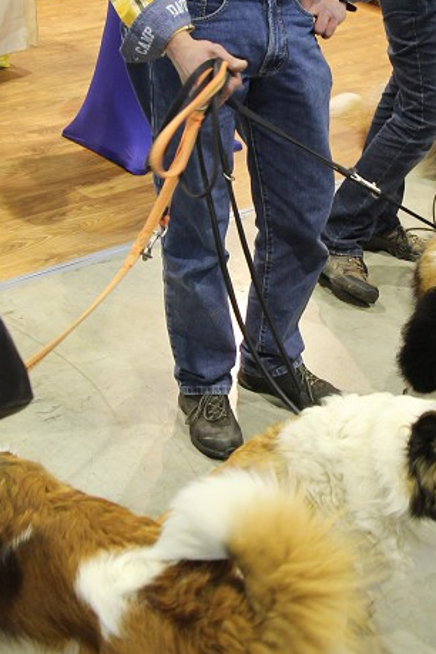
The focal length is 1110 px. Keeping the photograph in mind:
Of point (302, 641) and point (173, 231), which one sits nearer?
point (302, 641)

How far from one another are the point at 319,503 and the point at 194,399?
766mm

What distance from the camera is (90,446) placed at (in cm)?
266

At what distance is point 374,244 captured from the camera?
3685 mm

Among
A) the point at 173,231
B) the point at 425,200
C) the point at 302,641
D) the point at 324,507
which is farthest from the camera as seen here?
the point at 425,200

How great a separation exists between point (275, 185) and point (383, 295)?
101 centimetres

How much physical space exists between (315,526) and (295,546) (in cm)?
5

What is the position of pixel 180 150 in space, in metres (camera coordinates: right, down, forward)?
(-0.07, -0.33, 2.05)

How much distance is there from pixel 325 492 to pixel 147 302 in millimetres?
1394

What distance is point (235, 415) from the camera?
2816mm

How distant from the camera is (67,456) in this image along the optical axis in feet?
8.60

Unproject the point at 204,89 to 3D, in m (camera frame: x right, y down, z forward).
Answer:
(-0.03, -0.45, 2.07)

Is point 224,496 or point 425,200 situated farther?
point 425,200

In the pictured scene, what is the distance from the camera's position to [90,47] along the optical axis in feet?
17.4

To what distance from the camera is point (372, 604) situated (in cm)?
221

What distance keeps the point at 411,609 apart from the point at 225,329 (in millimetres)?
773

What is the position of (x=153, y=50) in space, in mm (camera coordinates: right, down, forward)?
(-126, -539, 2140)

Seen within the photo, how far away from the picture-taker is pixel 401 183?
3502mm

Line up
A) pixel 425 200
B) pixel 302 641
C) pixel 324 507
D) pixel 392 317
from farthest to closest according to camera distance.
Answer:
pixel 425 200 > pixel 392 317 > pixel 324 507 > pixel 302 641

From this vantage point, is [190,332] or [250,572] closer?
[250,572]

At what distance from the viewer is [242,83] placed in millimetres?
2312

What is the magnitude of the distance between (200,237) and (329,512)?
76 centimetres

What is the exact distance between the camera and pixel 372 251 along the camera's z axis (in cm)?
370
